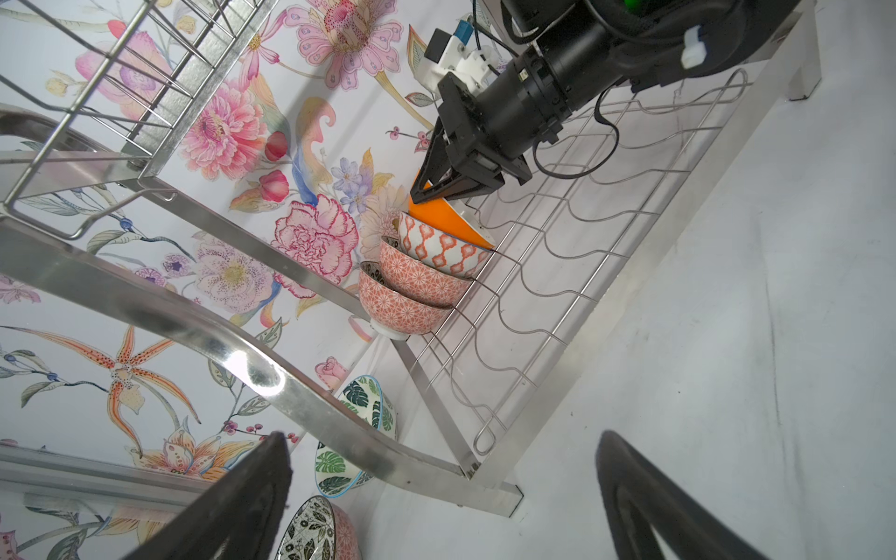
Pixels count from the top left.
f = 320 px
1. The orange bowl seen at x=451, y=218 sideways from the fingers: how far in cm?
right by 0.7 centimeters
2. i need the depth for the orange bowl seen at x=451, y=218
A: 18.1 centimeters
B: 30.4 centimeters
C: 10.8 centimeters
B
